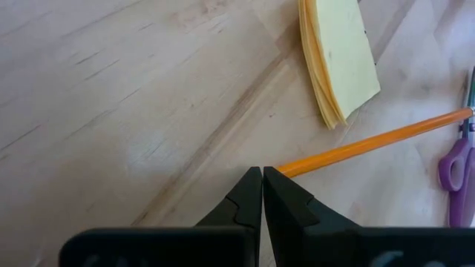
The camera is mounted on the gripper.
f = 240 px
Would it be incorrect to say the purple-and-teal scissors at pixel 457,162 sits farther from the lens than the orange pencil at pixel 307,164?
no

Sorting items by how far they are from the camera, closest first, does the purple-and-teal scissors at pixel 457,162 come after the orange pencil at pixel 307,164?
yes

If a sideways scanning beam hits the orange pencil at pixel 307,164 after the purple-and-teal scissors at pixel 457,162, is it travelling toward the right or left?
left

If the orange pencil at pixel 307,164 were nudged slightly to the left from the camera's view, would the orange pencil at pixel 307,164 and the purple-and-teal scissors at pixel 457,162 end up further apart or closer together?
further apart

